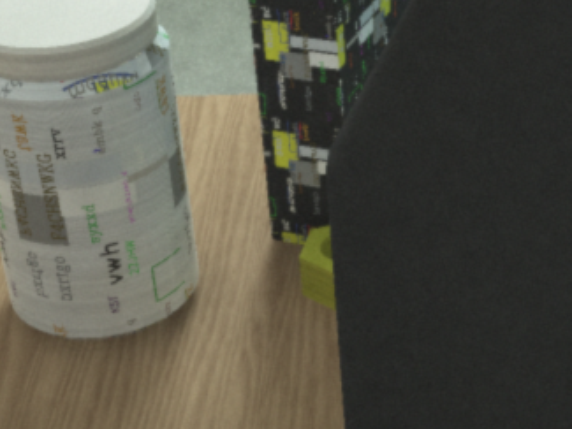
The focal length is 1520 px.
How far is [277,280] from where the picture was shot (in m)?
0.69

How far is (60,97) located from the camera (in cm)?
58.9

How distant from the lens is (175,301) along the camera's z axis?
0.66 m

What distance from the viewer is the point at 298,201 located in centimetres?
69.4

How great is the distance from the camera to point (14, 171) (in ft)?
2.01

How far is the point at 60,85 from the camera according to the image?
1.936 ft
